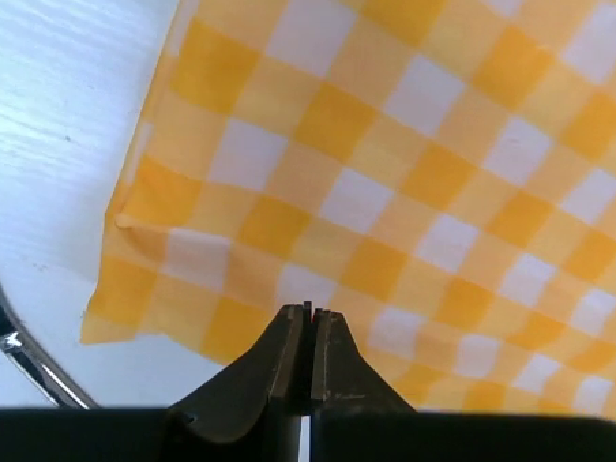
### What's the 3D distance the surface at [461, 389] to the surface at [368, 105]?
Around 7 inches.

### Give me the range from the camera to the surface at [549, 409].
Around 12 inches.

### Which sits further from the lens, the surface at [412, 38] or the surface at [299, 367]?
The surface at [412, 38].

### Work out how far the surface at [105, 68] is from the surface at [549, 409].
Around 12 inches.

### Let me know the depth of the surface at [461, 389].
Around 11 inches.

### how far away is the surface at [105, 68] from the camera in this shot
Around 7 inches.

